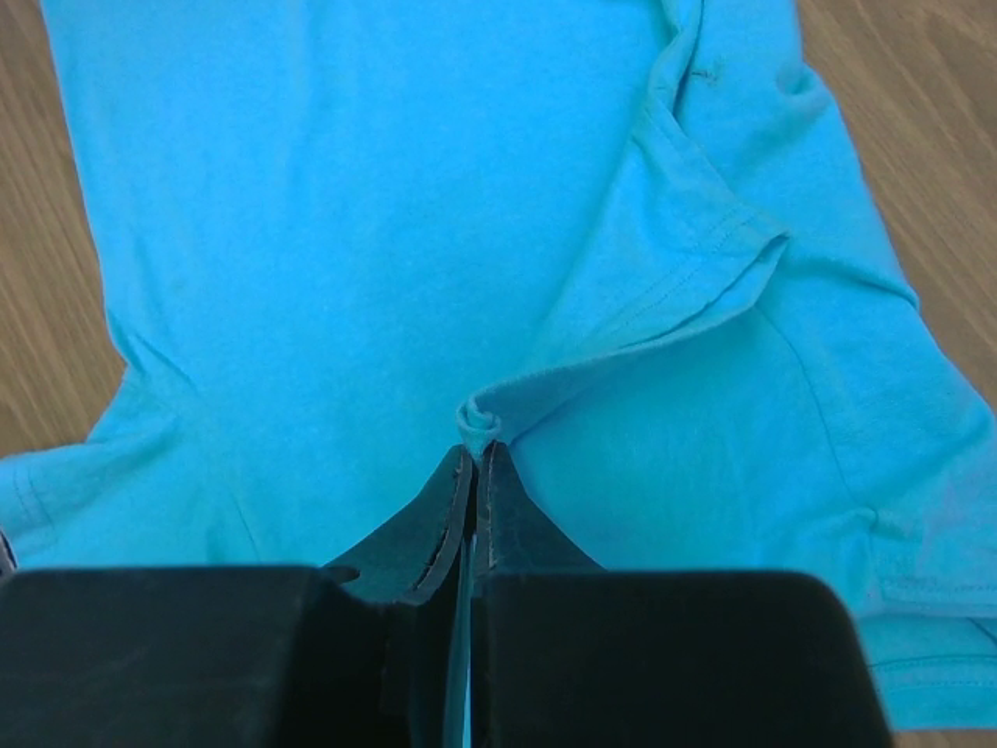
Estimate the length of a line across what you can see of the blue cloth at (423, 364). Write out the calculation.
True span ≈ 34.4 cm
Edges: (128, 364), (951, 364)
Span in the image = 951 - 128 = 823 px
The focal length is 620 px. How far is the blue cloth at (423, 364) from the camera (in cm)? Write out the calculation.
Depth = focal length * true span / span in the image = 620 * 34.4 / 823 = 25.9 cm
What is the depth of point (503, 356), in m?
0.259
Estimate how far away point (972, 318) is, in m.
0.230
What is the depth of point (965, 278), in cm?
23.2
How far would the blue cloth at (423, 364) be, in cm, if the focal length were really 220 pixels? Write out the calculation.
Depth = focal length * true span / span in the image = 220 * 34.4 / 823 = 9.2 cm
